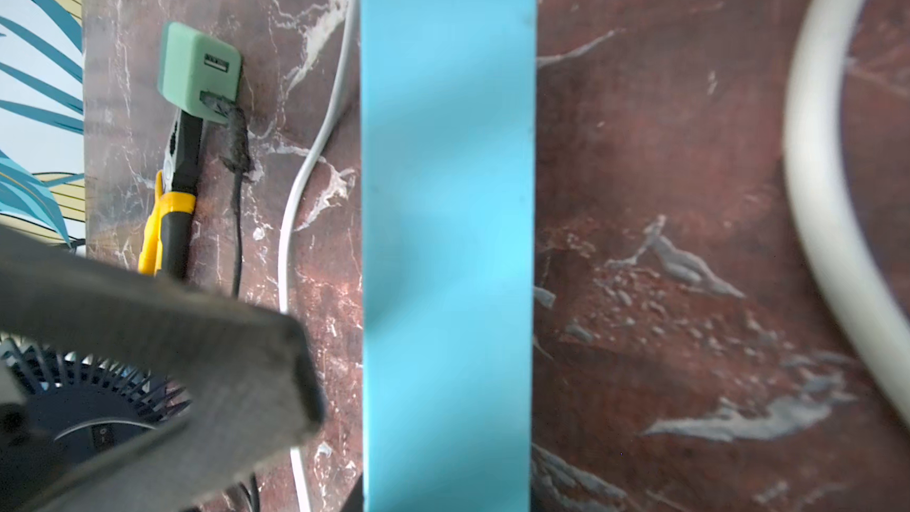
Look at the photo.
in my own camera frame should I move up or down so I'm pointing straight at the small pale-green plug adapter near x=200, y=71
up
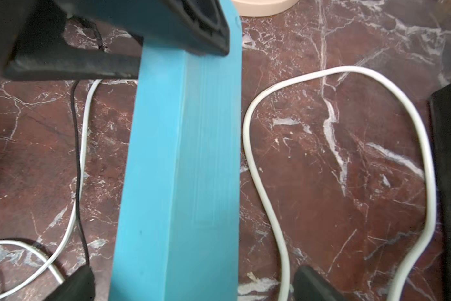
in my own camera frame should I move up or down so I'm pointing straight at the light-blue power strip near x=177, y=179
up
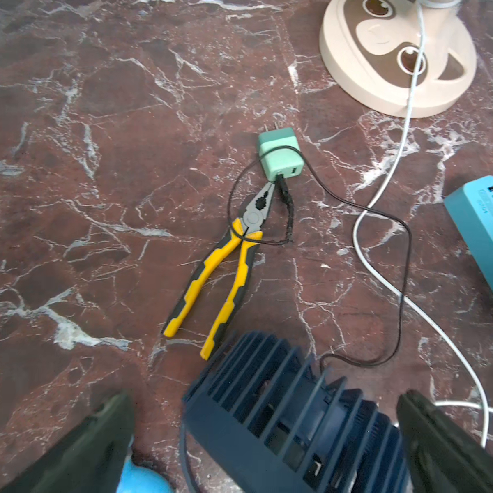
in my own camera frame should I move up or down so I'm pointing straight at the pale-green adapter near x=279, y=155
up
